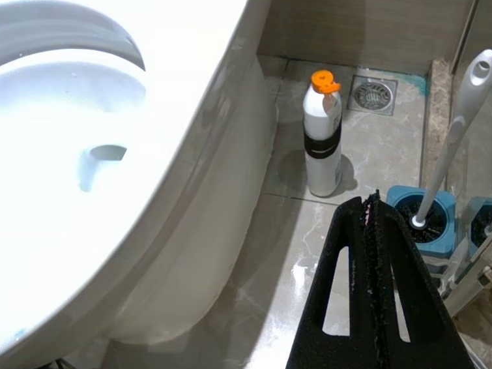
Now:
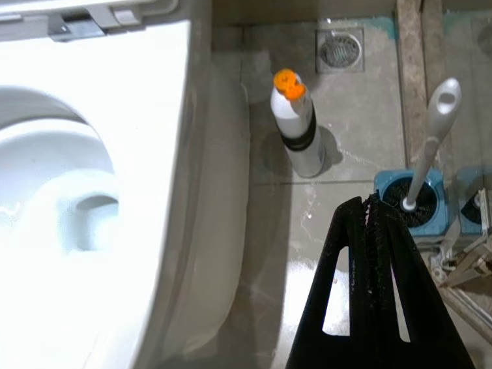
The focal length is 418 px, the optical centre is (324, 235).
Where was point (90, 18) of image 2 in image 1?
out of view
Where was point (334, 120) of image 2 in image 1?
[355, 151]
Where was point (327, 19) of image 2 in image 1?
[366, 68]
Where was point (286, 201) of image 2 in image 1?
[293, 215]
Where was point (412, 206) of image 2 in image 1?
[420, 223]
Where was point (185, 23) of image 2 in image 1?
out of view
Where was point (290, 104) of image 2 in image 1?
[322, 102]
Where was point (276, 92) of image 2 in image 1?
[311, 89]
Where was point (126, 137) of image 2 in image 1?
[168, 60]
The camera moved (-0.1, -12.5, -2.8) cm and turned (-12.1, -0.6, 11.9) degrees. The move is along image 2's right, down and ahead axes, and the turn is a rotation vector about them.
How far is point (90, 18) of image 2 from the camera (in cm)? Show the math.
Match in image 1: out of view, so can't triangulate
Depth by eye ≈ 40.4 cm
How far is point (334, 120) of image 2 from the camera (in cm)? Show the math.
Match in image 1: (355, 151)
Lens distortion: small
Without the rotation = (355, 151) rotated by (12.1, 0.6, -11.9) degrees = (333, 49)
Disparity in y = 49 − 120 = -71 px
Pixels from centre = 49 − 235 = -186 px
Depth = (focal length × move down − pixels from centre × move ahead) / disparity = (418 × (-12.5) − (-186) × (-2.8)) / (-71) = (-5225 − 520.8) / (-71) = -5745.8 / (-71) = 80.9 cm
